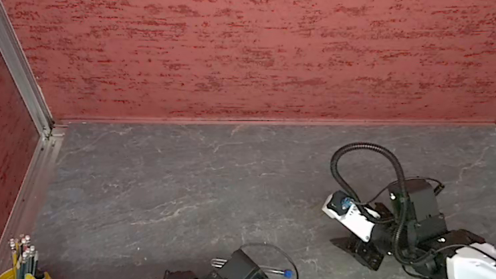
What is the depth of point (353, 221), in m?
0.787
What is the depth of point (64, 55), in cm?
110.6
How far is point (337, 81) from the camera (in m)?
1.154
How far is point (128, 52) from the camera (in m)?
1.093
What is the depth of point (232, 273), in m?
0.697
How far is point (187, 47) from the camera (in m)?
1.075
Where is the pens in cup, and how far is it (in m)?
(25, 255), 0.802 m
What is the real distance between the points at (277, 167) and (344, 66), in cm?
28.1
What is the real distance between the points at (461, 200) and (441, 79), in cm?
29.2
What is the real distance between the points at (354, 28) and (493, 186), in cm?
48.2
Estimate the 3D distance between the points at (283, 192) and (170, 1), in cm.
47.8
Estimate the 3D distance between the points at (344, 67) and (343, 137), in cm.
18.2
